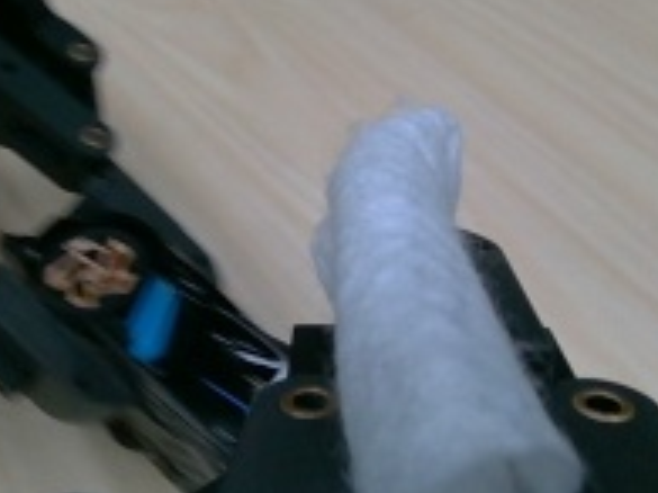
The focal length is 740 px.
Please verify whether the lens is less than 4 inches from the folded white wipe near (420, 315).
Yes

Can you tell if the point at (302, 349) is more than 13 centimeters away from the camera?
No

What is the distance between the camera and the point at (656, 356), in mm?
About 216 millimeters from the camera.

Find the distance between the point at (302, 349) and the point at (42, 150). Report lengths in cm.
Estimated: 11.0 centimeters.

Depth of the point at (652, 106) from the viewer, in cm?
Its depth is about 29.4 centimeters.

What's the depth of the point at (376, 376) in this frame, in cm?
Estimated at 7.5 centimeters.

